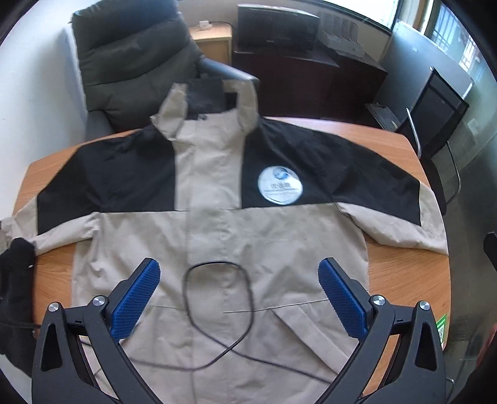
What's the camera's distance to the dark armchair, in millimetres? Tell me briefly. Close to 603 mm.
Teleop here, how wide is the round white logo so I can set the jaws, in millimetres? Tell me briefly. The round white logo: about 82 mm.
Determine the distance from the round white logo at [279, 186] to the dark armchair at [133, 62]. [millimetres] Tell me briefly. ~896 mm
Give the depth of the round white logo relative to the camera. [millimetres] Tell me briefly. The camera is 328 mm from the round white logo.
